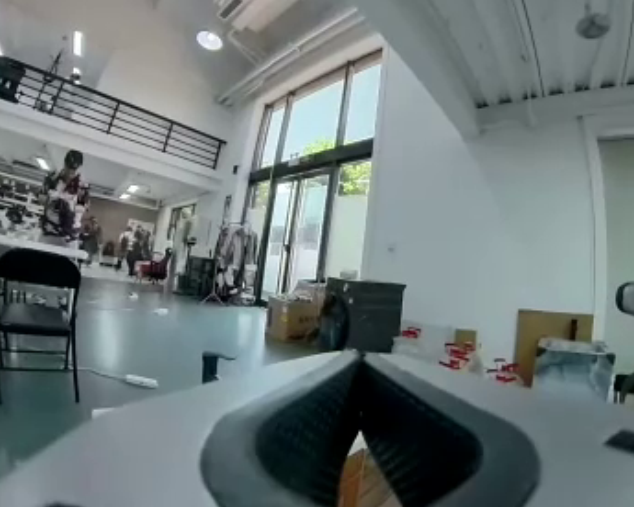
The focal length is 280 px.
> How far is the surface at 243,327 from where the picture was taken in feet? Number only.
11.2
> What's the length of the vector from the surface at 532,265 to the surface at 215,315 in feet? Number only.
12.7
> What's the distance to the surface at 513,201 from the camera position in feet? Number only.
6.6
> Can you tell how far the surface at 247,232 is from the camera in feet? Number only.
16.1
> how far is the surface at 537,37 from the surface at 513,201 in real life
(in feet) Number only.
4.4
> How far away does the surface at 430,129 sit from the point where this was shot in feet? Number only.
8.7
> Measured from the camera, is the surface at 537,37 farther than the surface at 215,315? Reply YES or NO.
NO
